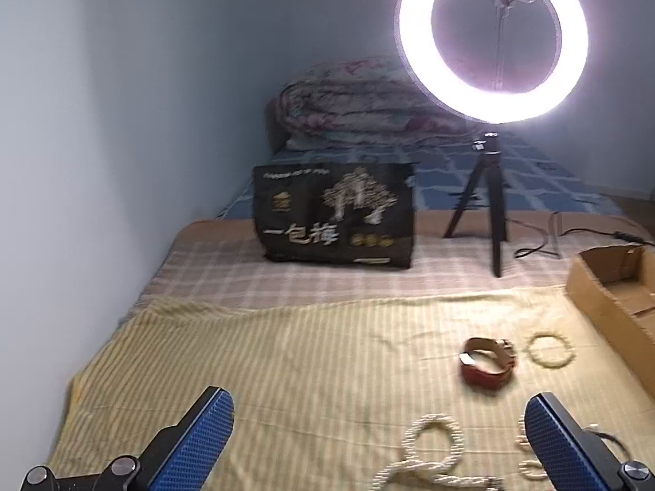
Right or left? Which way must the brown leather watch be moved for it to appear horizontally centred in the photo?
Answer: Left.
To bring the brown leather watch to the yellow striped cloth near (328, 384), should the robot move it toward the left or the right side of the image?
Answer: Left.
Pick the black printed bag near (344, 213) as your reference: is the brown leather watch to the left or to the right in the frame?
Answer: Right.
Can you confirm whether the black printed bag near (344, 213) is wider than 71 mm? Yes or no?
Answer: Yes.
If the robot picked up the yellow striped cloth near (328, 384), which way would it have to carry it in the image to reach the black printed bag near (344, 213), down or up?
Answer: Up.
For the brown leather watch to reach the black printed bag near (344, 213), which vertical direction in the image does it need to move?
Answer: Up.
